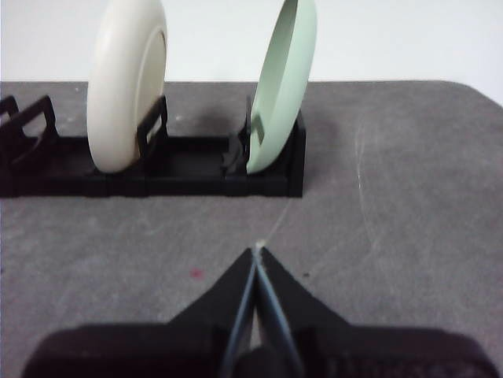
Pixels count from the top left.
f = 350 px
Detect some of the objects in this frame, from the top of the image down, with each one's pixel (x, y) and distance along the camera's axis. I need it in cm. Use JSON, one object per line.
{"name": "white plate", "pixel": [126, 79], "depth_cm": 29.9}
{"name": "white plate", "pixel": [281, 87], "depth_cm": 28.5}
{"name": "black dish rack", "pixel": [36, 161], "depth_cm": 43.0}

